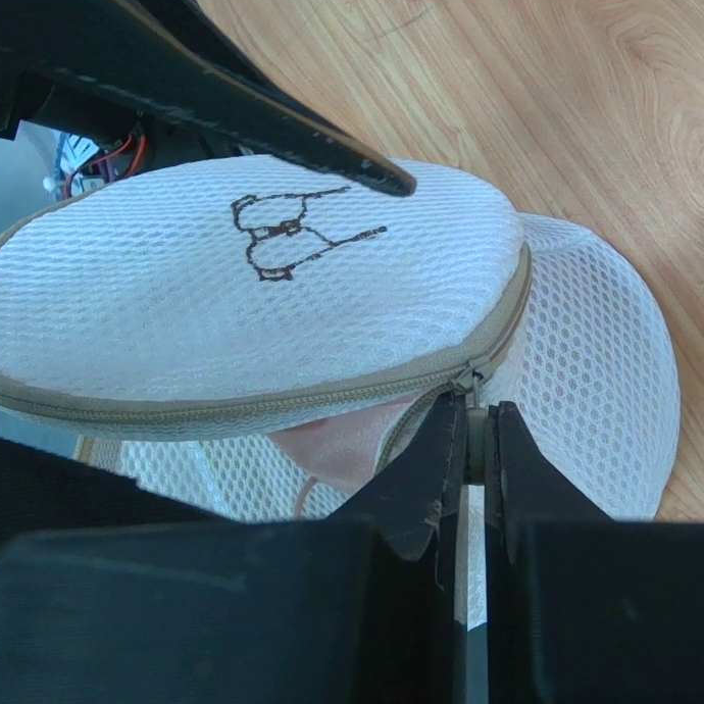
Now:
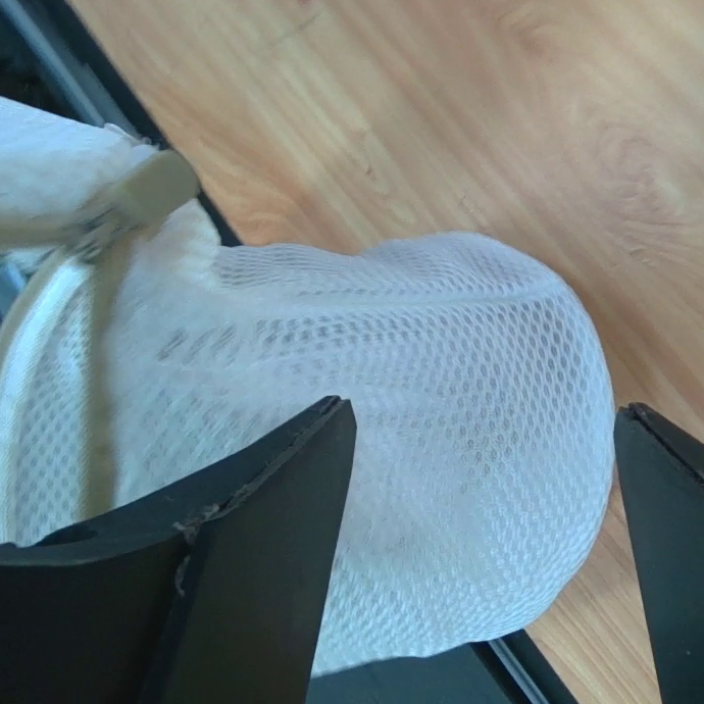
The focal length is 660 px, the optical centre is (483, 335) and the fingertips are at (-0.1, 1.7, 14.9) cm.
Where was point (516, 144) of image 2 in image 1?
[612, 152]
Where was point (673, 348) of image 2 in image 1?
out of view
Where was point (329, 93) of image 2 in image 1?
[427, 89]
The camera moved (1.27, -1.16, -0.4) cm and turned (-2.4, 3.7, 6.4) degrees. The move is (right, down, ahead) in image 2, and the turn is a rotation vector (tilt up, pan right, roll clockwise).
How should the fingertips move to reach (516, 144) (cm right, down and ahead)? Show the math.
Match in image 1: (612, 152)
Lens distortion: small
Without the rotation = (612, 152) rotated by (2.4, -3.7, -6.4) degrees = (547, 113)
Shift in x = 547 - 516 = 31 px
Pixels from centre = 547 - 483 = 64 px
Depth = (focal length · move right - pixels from centre · move ahead) / shift = (660 · 1.27 - 64 · (-0.4)) / 31 = (838.2 - (-25.6)) / 31 = 863.8 / 31 = 27.9 cm
Right of the camera = (x - centre x) · depth / focal length = (516 - 483) · 27.9 / 660 = 1.4 cm
Down from the camera = (y - centre y) · depth / focal length = (144 - 335) · 27.9 / 660 = -8.1 cm
From the fingertips = (right, down, depth) - fingertips = (1.4, -8.1, 27.9) - (-0.1, 1.7, 14.9) = (1.5, -9.8, 13.0) cm
Between the fingers? no
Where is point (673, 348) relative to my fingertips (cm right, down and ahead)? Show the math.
Match in image 1: out of view, so can't triangulate
Depth by eye ≈ 25.5 cm
Right of the camera = (x - centre x) · depth / focal length = (673 - 483) · 25.5 / 660 = 7.3 cm
Down from the camera = (y - centre y) · depth / focal length = (348 - 335) · 25.5 / 660 = 0.5 cm
From the fingertips = (right, down, depth) - fingertips = (7.3, 0.5, 25.5) - (-0.1, 1.7, 14.9) = (7.4, -1.2, 10.6) cm
Between the fingers? no
